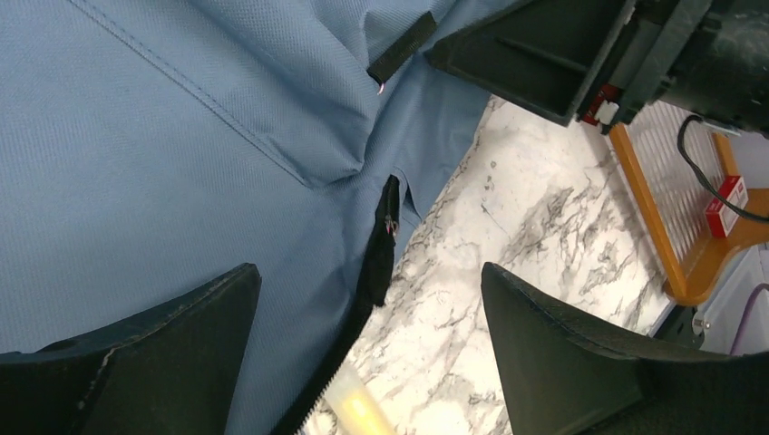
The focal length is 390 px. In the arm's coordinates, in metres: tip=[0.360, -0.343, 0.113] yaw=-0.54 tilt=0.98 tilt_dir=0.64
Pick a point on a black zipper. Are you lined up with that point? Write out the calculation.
Black zipper: pixel (386, 236)
Where the gripper would land, going straight down: (324, 261)
Offset right in the image ≈ 0.026 m
Offset up in the image ≈ 0.013 m
Image right, in the arm's axes = (cos(yaw), sin(yaw)) = (cos(-0.54), sin(-0.54)) = (0.858, -0.514)
Image up, in the arm's axes = (-sin(yaw), cos(yaw)) = (0.514, 0.858)
Move = offset right × image right + offset up × image up = 0.026 × (0.858, -0.514) + 0.013 × (0.514, 0.858) = (0.029, -0.002) m
Goal = tip + move = (0.360, -0.343) + (0.029, -0.002) = (0.389, -0.345) m
Distance to move = √(0.029² + (-0.002)²) = 0.029 m
Lined up (within 0.02 m)? 0.029 ≥ 0.02, so no
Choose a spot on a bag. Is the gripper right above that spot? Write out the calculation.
Bag: pixel (181, 135)
Where the gripper would land, going straight down: (324, 261)
Offset right in the image ≈ -0.062 m
Offset up in the image ≈ 0.054 m
Image right, in the arm's axes = (cos(yaw), sin(yaw)) = (cos(-0.54), sin(-0.54)) = (0.858, -0.514)
Image up, in the arm's axes = (-sin(yaw), cos(yaw)) = (0.514, 0.858)
Move = offset right × image right + offset up × image up = -0.062 × (0.858, -0.514) + 0.054 × (0.514, 0.858) = (-0.025, 0.078) m
Goal = tip + move = (0.360, -0.343) + (-0.025, 0.078) = (0.335, -0.265) m
Distance to move = √((-0.025)² + 0.078²) = 0.082 m
Lined up (within 0.02 m)? 0.082 ≥ 0.02, so no
